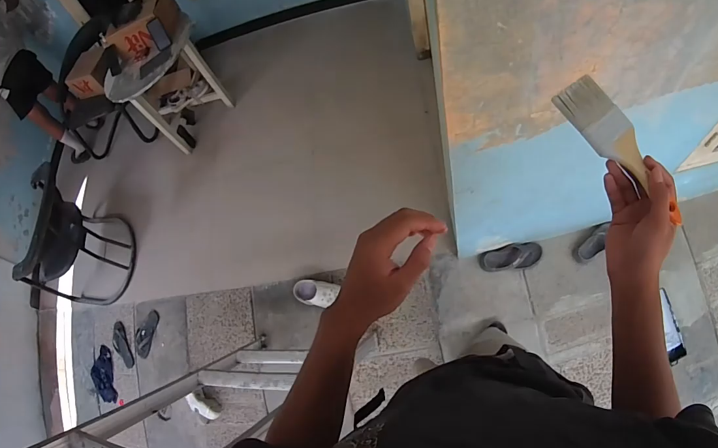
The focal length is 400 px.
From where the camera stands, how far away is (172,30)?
1.624 m

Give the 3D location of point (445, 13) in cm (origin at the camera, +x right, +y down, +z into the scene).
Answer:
(10.4, -27.7, 47.1)

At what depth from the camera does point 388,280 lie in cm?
40.9

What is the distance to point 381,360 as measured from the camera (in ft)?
5.057

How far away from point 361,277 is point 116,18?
6.753 feet

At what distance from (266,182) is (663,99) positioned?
5.597ft

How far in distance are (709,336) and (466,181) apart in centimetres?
137.1

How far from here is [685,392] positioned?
3.785 feet

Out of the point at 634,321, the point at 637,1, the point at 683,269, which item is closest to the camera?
the point at 634,321

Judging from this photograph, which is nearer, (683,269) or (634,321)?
(634,321)

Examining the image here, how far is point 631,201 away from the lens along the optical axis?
1.245ft

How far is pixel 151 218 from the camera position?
1.953 metres

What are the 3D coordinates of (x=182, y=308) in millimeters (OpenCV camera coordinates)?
(-879, 415, 1807)

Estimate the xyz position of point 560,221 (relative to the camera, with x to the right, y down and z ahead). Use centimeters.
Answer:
(74.1, -0.2, 136.1)

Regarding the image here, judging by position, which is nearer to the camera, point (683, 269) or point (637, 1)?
point (637, 1)

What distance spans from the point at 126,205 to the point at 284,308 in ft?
3.846

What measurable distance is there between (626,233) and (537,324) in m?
1.213

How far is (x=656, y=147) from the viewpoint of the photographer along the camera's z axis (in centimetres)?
88.0

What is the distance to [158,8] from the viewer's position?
155.7 cm

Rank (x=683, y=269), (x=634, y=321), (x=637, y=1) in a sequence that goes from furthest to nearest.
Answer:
1. (x=683, y=269)
2. (x=637, y=1)
3. (x=634, y=321)

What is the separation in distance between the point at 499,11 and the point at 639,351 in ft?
1.562

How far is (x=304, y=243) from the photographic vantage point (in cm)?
183.1
